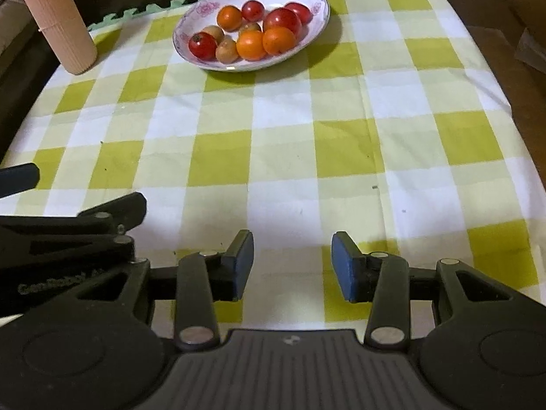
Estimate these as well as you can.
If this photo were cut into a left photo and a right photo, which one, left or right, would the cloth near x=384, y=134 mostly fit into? right
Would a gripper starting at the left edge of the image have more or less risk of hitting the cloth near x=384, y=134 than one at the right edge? less
